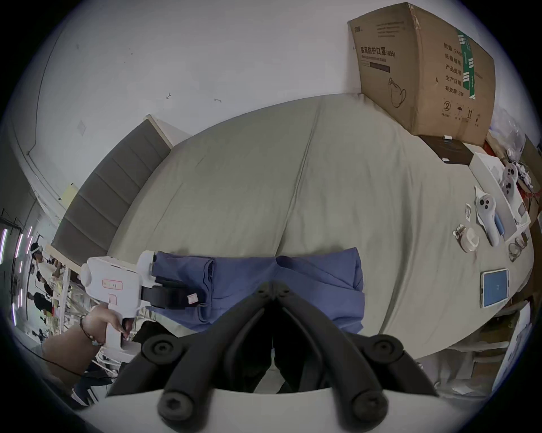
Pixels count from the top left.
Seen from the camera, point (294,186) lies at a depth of 15 in.
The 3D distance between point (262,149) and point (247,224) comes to 12 in.
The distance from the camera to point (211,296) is 10 in.
